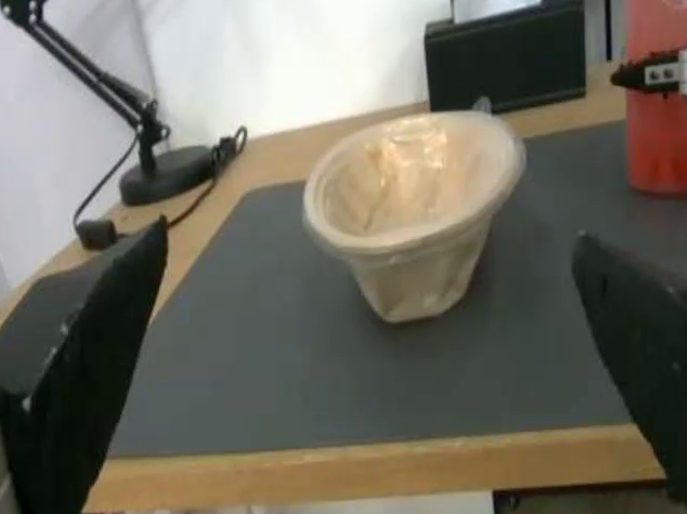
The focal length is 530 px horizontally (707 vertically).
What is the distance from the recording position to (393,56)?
0.85 metres

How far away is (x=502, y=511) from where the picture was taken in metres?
1.26

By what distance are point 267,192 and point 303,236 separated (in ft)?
0.47

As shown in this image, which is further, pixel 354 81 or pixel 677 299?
pixel 354 81

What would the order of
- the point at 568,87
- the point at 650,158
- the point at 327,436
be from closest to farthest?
the point at 327,436 → the point at 650,158 → the point at 568,87

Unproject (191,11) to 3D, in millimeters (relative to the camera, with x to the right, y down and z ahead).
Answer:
(-258, -313, 884)

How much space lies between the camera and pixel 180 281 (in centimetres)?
50.5

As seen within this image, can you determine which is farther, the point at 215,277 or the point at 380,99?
the point at 380,99

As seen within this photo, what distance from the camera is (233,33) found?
0.88 metres

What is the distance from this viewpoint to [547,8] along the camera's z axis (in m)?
0.66

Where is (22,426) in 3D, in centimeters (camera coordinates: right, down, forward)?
(-4.7, 1.9, 7.5)

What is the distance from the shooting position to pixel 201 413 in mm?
352

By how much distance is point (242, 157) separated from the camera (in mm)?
828

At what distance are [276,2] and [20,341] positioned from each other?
841 mm

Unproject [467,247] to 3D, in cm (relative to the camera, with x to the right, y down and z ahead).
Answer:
(7.6, -0.4, 32.6)

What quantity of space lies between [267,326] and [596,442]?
239 mm

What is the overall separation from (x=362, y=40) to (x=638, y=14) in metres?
0.51

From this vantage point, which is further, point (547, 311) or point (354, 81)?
point (354, 81)

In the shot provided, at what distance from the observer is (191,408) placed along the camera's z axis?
0.36 m

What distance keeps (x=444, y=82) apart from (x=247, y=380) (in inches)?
17.74

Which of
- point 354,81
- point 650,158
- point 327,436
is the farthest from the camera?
point 354,81

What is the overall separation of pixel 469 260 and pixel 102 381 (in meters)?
0.27

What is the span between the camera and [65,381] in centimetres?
8.4
